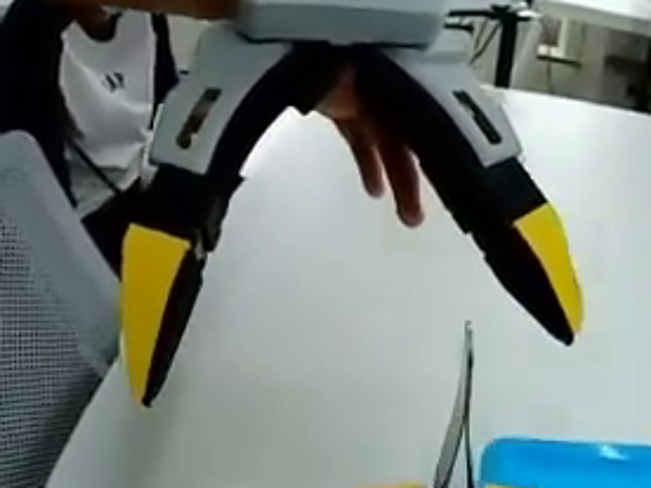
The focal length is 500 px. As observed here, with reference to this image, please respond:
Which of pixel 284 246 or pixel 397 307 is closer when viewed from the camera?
pixel 397 307

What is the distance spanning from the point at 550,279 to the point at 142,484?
0.233 metres

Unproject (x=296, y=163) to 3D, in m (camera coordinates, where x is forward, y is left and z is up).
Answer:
(0.519, 0.033, 0.083)

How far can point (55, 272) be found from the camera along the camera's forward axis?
300 millimetres

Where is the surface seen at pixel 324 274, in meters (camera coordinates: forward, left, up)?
(0.373, 0.001, -0.023)

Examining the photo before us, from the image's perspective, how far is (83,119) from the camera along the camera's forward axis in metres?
0.734

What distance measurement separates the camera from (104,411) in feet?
0.919

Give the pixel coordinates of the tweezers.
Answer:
(461, 399)

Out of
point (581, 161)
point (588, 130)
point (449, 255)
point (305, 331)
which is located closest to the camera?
point (305, 331)

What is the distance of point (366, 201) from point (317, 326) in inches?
6.28

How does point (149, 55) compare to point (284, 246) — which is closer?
point (284, 246)

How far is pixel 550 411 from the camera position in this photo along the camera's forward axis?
0.259 meters

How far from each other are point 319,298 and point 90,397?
0.182 meters

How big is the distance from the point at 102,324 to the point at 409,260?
9.26 inches

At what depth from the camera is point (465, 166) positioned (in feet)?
0.567

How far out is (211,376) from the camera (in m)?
0.300

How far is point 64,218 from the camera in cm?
30.7

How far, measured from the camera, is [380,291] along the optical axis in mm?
354
